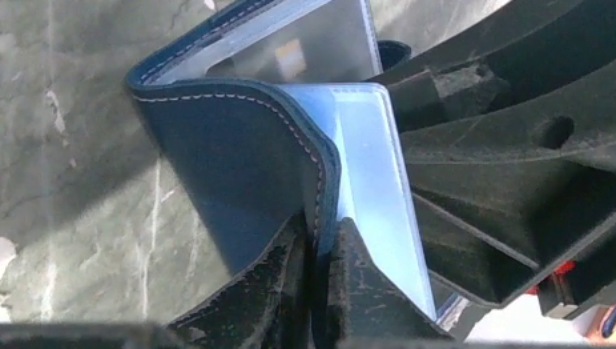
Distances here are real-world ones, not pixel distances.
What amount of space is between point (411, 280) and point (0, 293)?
100mm

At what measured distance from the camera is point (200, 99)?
0.139m

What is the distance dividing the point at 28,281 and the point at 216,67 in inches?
2.86

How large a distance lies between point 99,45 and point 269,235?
2.48 inches

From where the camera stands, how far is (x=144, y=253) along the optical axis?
172 millimetres

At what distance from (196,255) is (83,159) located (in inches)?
2.11

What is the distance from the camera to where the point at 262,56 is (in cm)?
16.5

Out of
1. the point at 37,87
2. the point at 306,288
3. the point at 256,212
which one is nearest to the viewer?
the point at 306,288

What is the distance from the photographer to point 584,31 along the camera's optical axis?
0.144 meters

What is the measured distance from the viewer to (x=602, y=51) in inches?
5.83

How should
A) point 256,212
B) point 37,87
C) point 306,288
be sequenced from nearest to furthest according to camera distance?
point 306,288 → point 37,87 → point 256,212

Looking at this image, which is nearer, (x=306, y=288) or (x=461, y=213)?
(x=306, y=288)

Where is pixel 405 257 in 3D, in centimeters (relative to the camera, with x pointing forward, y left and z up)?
(13.7, -2.3, -2.0)

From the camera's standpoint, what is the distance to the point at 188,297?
192 millimetres

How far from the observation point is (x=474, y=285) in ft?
0.545

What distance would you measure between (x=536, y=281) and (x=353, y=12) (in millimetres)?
96

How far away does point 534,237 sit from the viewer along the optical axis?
15.5cm

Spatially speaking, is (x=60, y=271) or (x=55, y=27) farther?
(x=60, y=271)

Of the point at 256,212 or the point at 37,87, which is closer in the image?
the point at 37,87

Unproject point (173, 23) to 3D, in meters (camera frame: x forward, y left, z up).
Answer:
(0.151, 0.035, 0.039)

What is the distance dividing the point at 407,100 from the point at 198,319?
0.319 feet

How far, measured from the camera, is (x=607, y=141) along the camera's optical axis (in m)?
0.117

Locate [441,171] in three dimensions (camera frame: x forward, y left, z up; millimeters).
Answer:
(147, -35, 1)
